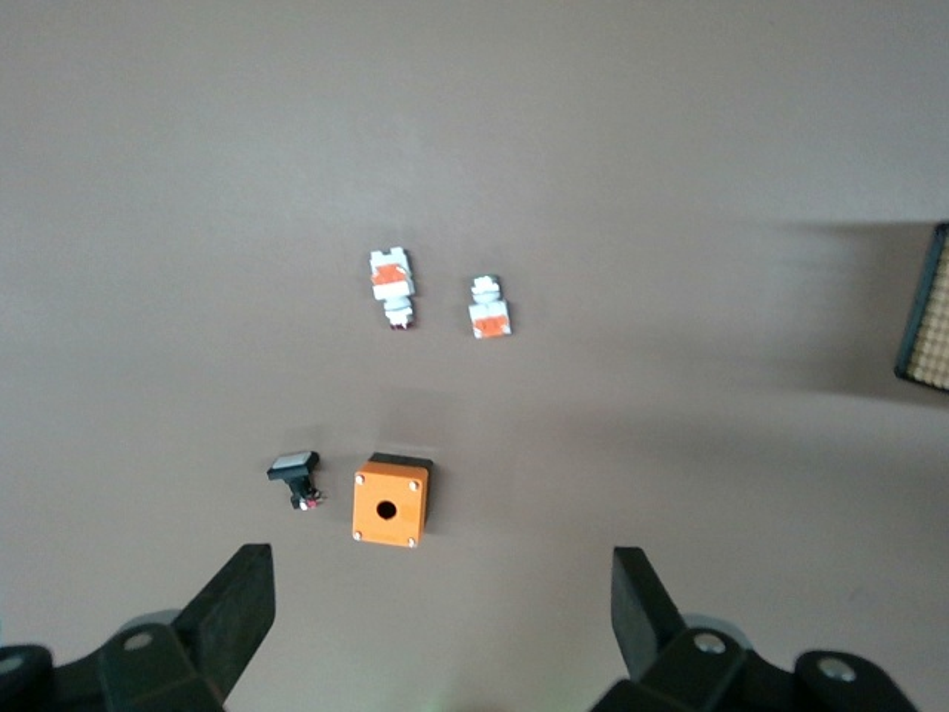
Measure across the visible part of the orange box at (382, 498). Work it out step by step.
Real size ≈ 7.6 cm
Edge pixels: (355, 495), (426, 504)
Size in the image = √((426 - 355)² + (504 - 495)²) = 72 px
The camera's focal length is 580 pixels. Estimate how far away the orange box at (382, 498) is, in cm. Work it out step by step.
Distance from the camera = focal length × real size / size in the image = 580 × 7.6 / 72 = 61.2 cm
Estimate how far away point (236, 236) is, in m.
0.63
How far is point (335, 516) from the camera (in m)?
0.68
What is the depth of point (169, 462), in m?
0.69
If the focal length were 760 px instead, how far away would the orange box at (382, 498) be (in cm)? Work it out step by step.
Distance from the camera = focal length × real size / size in the image = 760 × 7.6 / 72 = 80.2 cm
